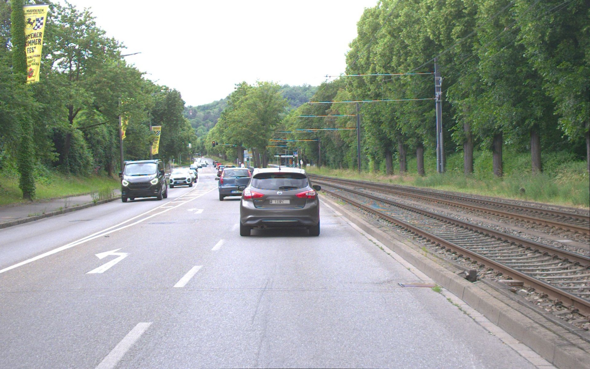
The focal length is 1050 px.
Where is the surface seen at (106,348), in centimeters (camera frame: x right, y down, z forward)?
(-153, 137, 862)

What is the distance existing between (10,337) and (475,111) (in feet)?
188

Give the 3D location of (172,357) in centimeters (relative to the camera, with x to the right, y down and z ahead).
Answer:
(-97, 140, 842)

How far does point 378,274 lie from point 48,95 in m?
36.6

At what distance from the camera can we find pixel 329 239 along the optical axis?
22.0m

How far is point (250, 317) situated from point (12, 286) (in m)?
4.55

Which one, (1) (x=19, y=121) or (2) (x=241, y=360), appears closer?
(2) (x=241, y=360)

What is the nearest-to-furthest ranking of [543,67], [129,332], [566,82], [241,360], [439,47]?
[241,360] < [129,332] < [543,67] < [566,82] < [439,47]

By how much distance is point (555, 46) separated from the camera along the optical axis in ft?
137

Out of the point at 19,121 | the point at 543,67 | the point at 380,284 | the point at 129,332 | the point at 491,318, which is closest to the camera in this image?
the point at 129,332

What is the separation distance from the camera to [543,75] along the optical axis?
5070cm

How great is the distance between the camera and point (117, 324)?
10.1m

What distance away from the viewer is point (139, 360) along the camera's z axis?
8191 mm

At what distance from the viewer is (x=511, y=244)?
70.9 feet

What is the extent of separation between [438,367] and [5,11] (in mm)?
43099

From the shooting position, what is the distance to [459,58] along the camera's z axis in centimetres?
6577

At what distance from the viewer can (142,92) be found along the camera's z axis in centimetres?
7183

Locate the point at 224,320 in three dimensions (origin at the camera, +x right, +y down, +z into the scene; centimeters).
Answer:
(-67, 137, 1039)

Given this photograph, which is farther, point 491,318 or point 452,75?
point 452,75

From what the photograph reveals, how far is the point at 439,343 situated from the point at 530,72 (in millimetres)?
43630

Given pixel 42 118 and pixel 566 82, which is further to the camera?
pixel 566 82

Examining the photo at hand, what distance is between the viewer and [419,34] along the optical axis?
67.0 metres

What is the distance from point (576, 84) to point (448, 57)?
24.6 m
